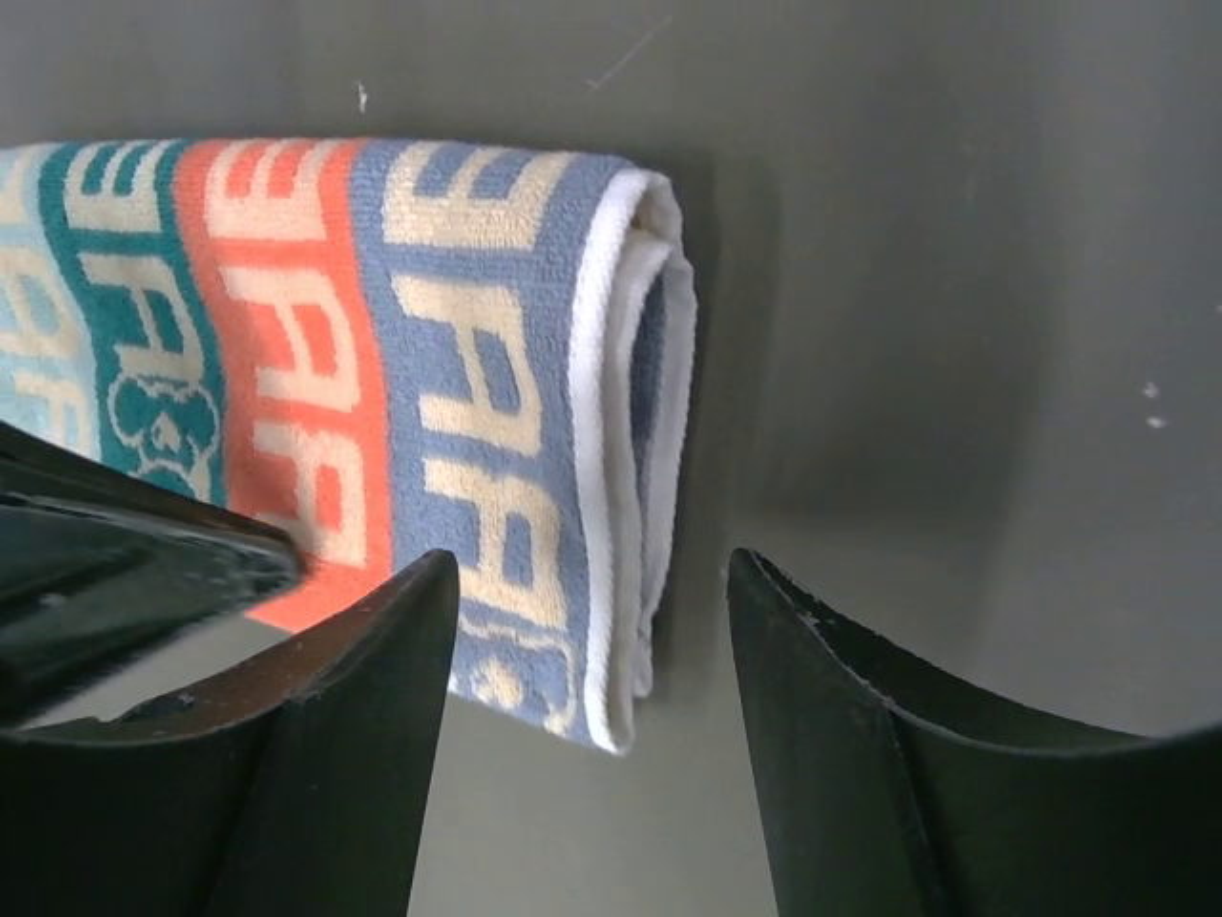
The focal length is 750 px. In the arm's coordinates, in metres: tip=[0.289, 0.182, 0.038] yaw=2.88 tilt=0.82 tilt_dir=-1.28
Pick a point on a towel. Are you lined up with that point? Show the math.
Towel: pixel (384, 348)
Spot straight below the gripper: (601, 561)
Error right in the picture ≈ -0.056 m
Error up in the picture ≈ 0.041 m
Picture right, in the arm's axes = (cos(yaw), sin(yaw)) = (cos(2.88), sin(2.88)) = (-0.966, 0.259)
Picture up, in the arm's axes = (-sin(yaw), cos(yaw)) = (-0.259, -0.966)
Move = error right · picture right + error up · picture up = -0.056 · (-0.966, 0.259) + 0.041 · (-0.259, -0.966) = (0.043, -0.054) m
New position = tip + move = (0.289, 0.182) + (0.043, -0.054) = (0.332, 0.128) m
Distance to move = √(0.043² + (-0.054)²) = 0.069 m
Lined up (within 0.02 m)? 0.069 ≥ 0.02, so no
